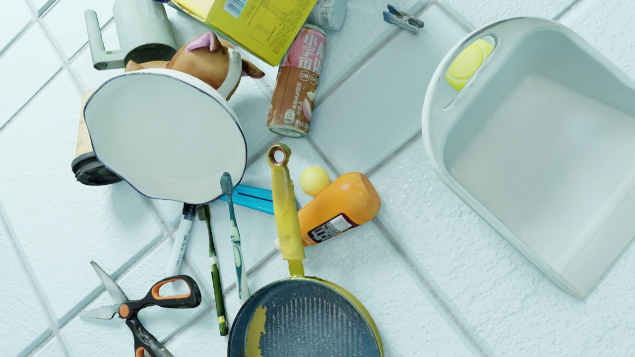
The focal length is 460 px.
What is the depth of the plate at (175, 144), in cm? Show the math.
Edges: (89, 136), (245, 137)
Real size ≈ 20.1 cm
Size in the image = √((245 − 89)² + (137 − 136)²) = 156 px
Distance from the camera = focal length × real size ÷ size in the image = 460 × 20.1 ÷ 156 = 59.3 cm
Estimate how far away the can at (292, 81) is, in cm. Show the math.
Edges: (309, 25), (285, 136)
Real size ≈ 15.6 cm
Size in the image = √((309 − 285)² + (136 − 25)²) = 114 px
Distance from the camera = focal length × real size ÷ size in the image = 460 × 15.6 ÷ 114 = 62.9 cm
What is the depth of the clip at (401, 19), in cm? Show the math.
Edges: (383, 11), (419, 29)
Real size ≈ 5.4 cm
Size in the image = √((419 − 383)² + (29 − 11)²) = 40 px
Distance from the camera = focal length × real size ÷ size in the image = 460 × 5.4 ÷ 40 = 62.1 cm
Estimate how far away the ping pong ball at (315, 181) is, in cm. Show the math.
Edges: (302, 190), (325, 170)
Real size ≈ 4.0 cm
Size in the image = √((325 − 302)² + (190 − 170)²) = 30 px
Distance from the camera = focal length × real size ÷ size in the image = 460 × 4.0 ÷ 30 = 61.3 cm
